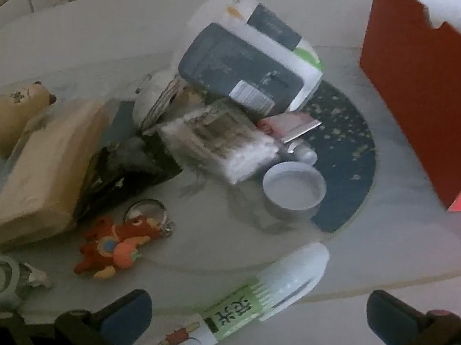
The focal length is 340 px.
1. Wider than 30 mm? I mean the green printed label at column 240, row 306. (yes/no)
No.
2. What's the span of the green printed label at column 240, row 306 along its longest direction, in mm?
28
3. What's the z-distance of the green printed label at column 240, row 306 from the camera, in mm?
158
